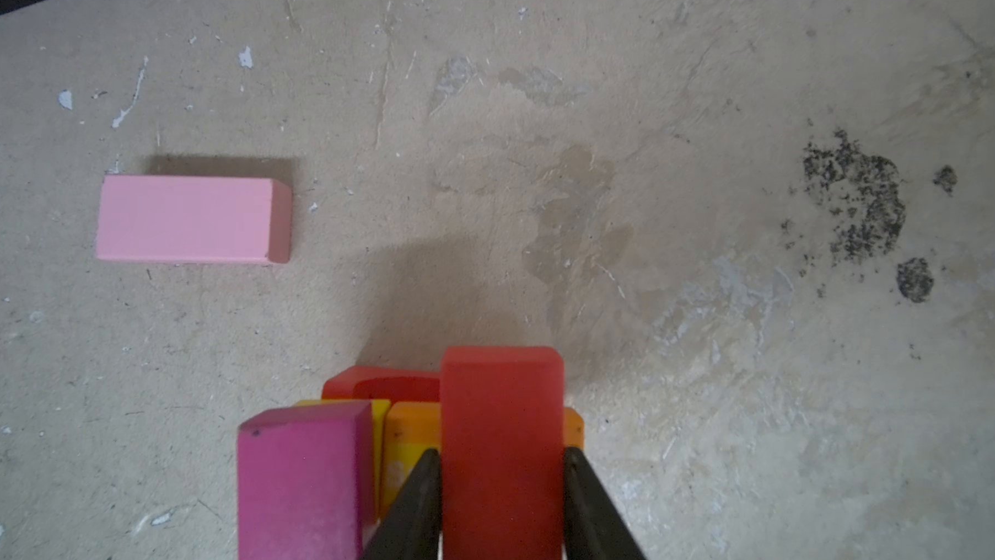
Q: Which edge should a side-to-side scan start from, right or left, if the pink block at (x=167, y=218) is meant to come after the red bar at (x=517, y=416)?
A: right
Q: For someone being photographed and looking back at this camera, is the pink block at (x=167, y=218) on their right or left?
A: right
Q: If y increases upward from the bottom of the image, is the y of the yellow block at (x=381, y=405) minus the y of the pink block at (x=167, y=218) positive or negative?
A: negative
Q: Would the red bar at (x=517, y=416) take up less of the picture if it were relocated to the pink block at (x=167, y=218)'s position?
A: yes
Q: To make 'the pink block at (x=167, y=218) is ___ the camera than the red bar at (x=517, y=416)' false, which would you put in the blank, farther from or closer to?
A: closer to
